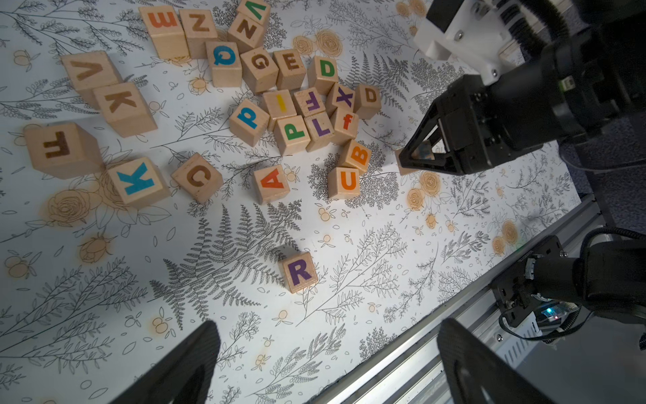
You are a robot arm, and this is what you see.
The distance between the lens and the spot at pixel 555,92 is 13.8cm.
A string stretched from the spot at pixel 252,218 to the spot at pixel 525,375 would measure 46.0cm.
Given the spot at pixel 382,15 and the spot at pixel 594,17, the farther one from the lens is the spot at pixel 382,15.
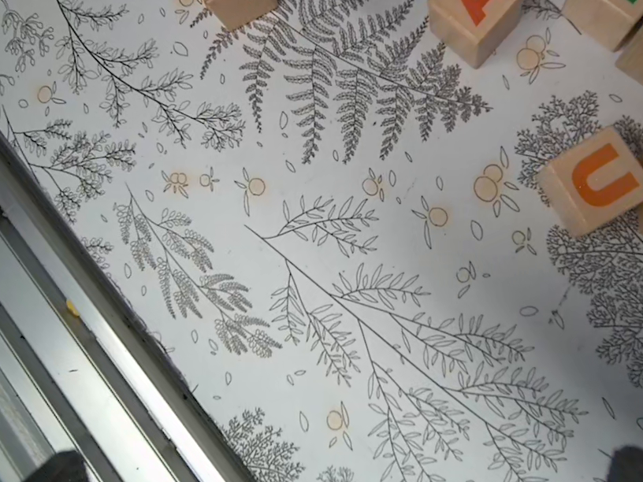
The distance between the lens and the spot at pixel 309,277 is 25.3cm.
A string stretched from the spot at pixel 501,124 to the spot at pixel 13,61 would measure 27.0cm.
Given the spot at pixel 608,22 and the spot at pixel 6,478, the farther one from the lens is the spot at pixel 6,478.
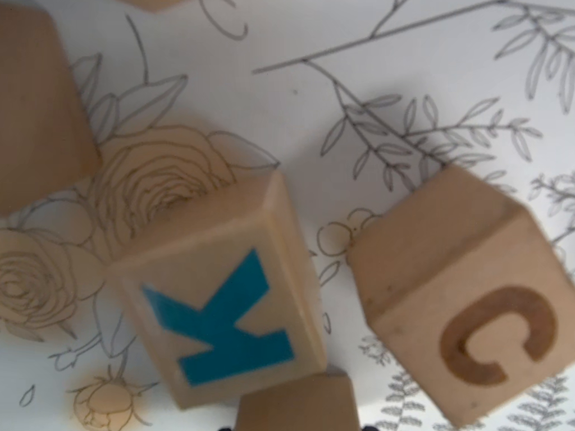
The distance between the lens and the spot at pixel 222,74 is 7.9cm.
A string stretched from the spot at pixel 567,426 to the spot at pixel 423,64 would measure 10.4cm.
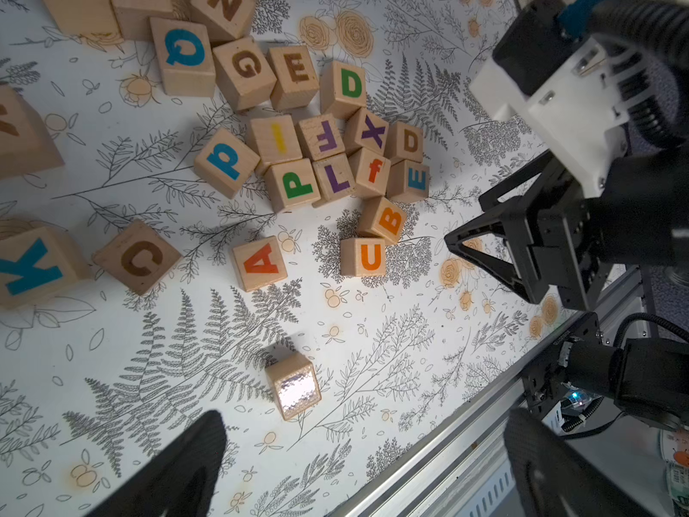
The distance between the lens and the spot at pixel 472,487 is 32.6cm.
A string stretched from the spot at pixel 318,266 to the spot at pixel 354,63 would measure 17.9cm.
